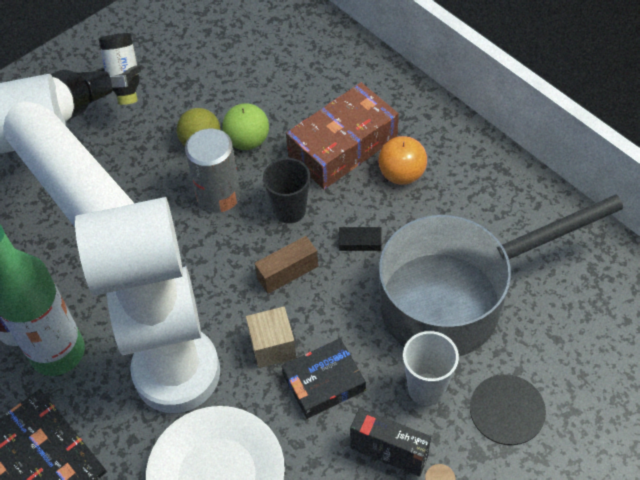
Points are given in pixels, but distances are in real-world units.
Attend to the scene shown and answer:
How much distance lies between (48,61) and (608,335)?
0.992 meters

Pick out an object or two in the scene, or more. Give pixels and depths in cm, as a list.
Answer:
- box (389, 442): 117.8 cm
- block (286, 264): 135.4 cm

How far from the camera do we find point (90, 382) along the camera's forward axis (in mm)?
1313

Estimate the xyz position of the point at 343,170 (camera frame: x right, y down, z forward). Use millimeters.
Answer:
(35, -104, 1474)

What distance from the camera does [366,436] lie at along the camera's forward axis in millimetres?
1191

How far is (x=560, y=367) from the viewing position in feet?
4.267

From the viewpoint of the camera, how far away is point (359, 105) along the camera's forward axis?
4.869 ft

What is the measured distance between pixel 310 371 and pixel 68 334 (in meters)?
0.317

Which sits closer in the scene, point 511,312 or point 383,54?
point 511,312

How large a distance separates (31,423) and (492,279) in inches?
25.36

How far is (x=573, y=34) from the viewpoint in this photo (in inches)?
107.61

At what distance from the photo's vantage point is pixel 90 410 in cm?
129.1

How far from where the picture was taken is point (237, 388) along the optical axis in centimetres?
130.1

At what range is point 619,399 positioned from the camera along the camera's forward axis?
4.176 feet

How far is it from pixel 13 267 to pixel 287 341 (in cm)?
35.6

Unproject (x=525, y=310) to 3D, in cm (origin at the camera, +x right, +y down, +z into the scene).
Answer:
(28.2, 9.7, 134.9)

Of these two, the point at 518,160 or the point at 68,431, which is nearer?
the point at 68,431
